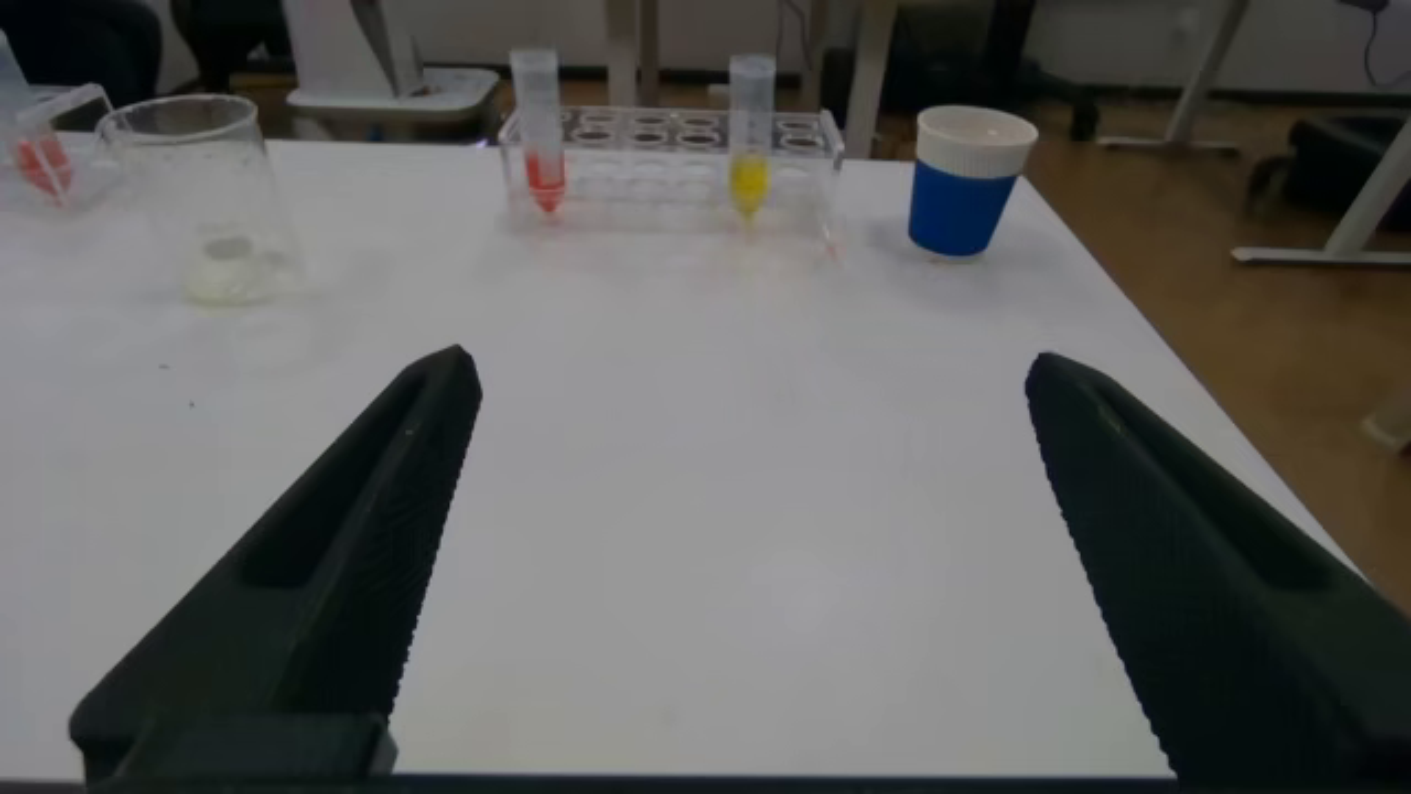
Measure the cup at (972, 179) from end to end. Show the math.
True size ≈ 10.3 cm
Edge pixels: (966, 256), (979, 109)
Size in pixels = sqrt((979 - 966)^2 + (256 - 109)^2) = 148 px
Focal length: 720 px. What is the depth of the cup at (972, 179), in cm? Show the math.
Distance from the camera = focal length * true size / size in pixels = 720 * 10.3 / 148 = 50.1 cm
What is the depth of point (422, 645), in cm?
27.8
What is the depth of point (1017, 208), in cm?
60.0
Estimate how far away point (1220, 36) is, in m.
2.569
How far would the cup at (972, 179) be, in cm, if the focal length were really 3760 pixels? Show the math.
Distance from the camera = focal length * true size / size in pixels = 3760 * 10.3 / 148 = 261.7 cm
